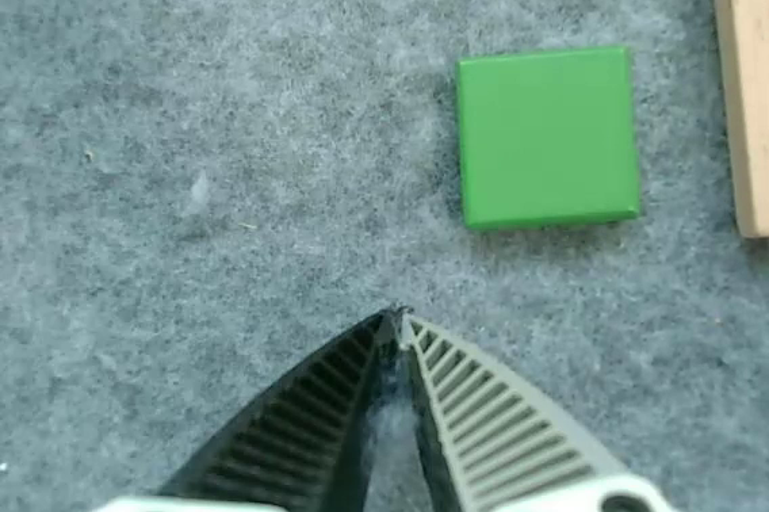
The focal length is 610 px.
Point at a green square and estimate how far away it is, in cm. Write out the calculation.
Pixel: (548, 136)
Opposite edges: (459, 142), (633, 132)
Size in the image = sqrt((633 - 459)^2 + (142 - 132)^2) = 174 px
Real size ≈ 3.4 cm
Distance = focal length * real size / size in the image = 610 * 3.4 / 174 = 11.9 cm
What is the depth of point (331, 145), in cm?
13.6
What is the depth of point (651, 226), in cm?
12.8
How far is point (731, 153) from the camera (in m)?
0.124
